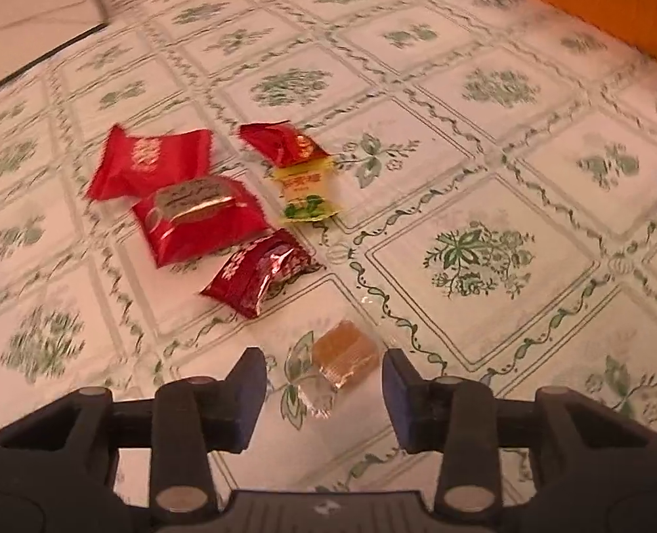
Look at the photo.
Measured from the camera, the spot at pixel (x=508, y=207) is 0.233 meters away.
The camera sees the spot at pixel (x=33, y=47) at a depth of 0.400 meters.
From where the picture was taken, the spot at pixel (x=600, y=27) is about 0.318 meters away.
Depth comparison of the spot at pixel (x=182, y=301) and the spot at pixel (x=625, y=107): the farther is the spot at pixel (x=625, y=107).
The z-distance from the camera to the spot at pixel (x=507, y=468) is 0.160 meters.
Looking through the camera, the spot at pixel (x=514, y=188) is about 0.239 meters away.
The distance of the spot at pixel (x=514, y=188) from the spot at pixel (x=625, y=107) is about 0.119 meters.
